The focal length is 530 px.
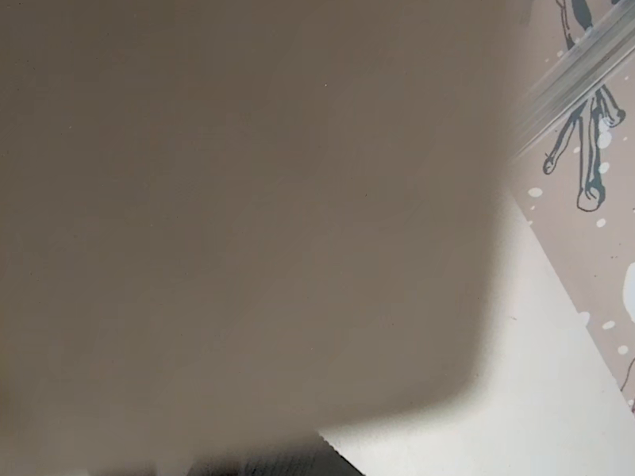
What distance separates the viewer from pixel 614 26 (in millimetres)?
763

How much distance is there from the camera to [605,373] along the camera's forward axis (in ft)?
1.905

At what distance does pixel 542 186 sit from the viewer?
792 mm

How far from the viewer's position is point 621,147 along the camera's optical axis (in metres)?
0.736

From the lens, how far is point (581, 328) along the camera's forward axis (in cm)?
62.1

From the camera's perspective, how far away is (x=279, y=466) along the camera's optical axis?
20.9 centimetres

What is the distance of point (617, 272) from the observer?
0.679m

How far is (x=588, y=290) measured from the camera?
27.28 inches

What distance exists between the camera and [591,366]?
57.0 cm

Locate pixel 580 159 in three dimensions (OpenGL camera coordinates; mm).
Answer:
(321, 84, -766)
